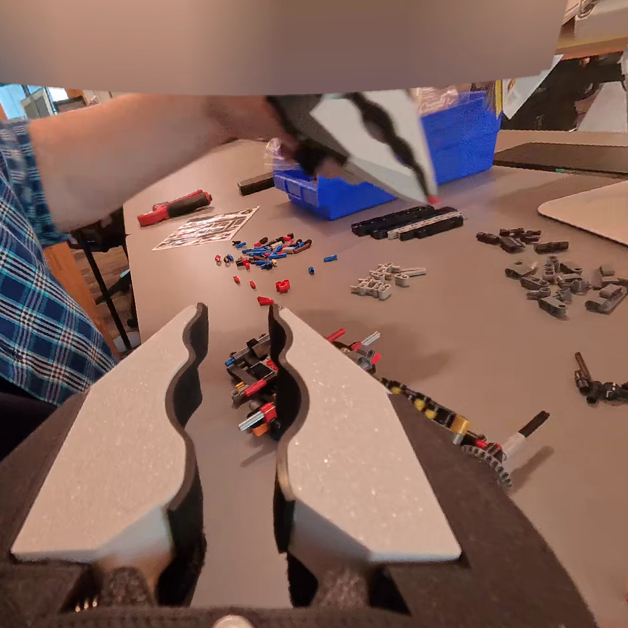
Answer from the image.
| estimated depth of the spot at (57,388) | 261 mm |
| depth reading for the spot at (464,221) | 554 mm |
| larger camera distance the spot at (249,212) or the spot at (158,536) | the spot at (249,212) |
| true distance the spot at (418,173) to the spot at (57,388) | 293 mm |
| more distant of the spot at (418,173) / the spot at (410,461) | the spot at (418,173) |
